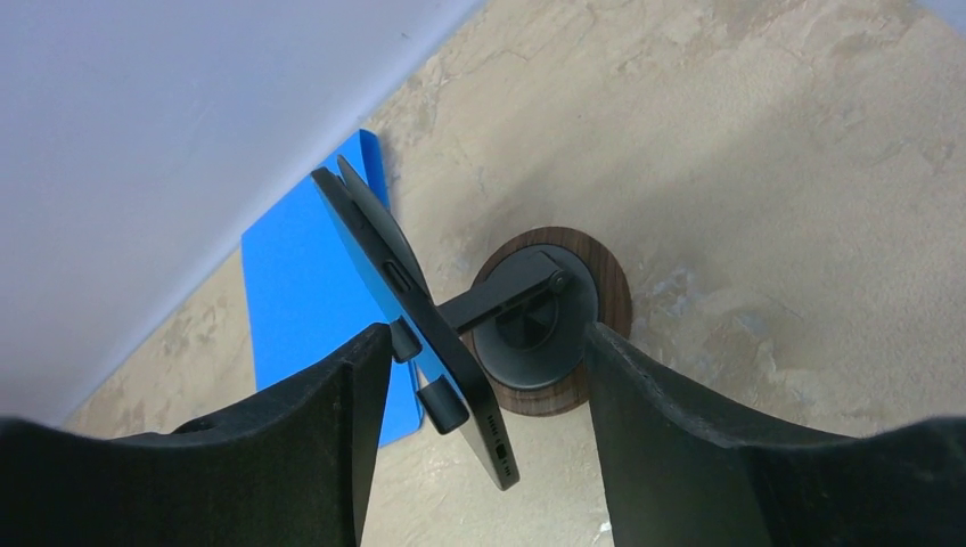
I want to know how far the phone stand at (535,331) is from the camera. -> Close to 23.4cm.
How far to the side of the end effector does the phone stand at (535,331) lie? -> Roughly 2.2cm right for the phone stand at (535,331).
